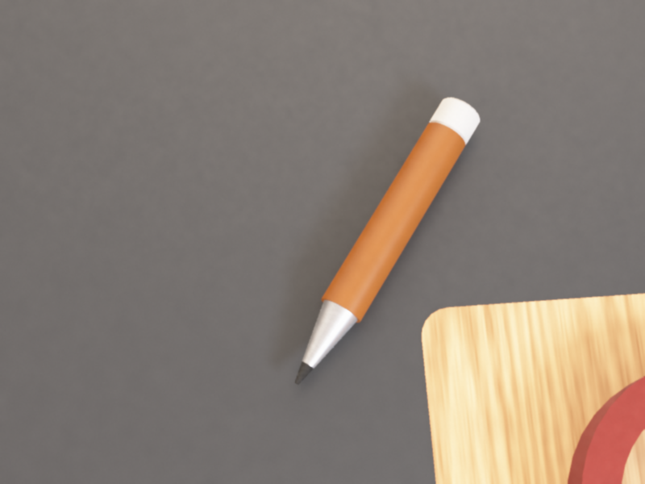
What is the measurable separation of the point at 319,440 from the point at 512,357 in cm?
8.1

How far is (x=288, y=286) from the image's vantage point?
17.09 inches

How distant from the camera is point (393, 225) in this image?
0.423m

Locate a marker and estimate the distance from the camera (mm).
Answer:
(390, 227), 423 mm

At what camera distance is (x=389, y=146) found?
45.0 cm

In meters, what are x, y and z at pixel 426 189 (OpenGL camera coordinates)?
(0.041, 0.021, -0.429)

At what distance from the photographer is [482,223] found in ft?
1.449

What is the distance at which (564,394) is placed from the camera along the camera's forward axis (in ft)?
1.386

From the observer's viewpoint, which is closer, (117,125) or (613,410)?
(613,410)

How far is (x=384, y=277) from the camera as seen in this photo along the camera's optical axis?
0.424m

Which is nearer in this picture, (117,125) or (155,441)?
(155,441)

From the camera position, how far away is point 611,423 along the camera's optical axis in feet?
1.298

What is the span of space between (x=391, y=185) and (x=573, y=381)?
10.4 centimetres

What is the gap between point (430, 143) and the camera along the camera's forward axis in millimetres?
433

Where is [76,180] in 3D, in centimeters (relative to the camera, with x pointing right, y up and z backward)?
(-10.0, 2.5, -44.6)

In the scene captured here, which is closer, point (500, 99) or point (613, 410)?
point (613, 410)

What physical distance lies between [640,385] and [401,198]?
0.113 meters

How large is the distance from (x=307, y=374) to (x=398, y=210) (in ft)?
0.238
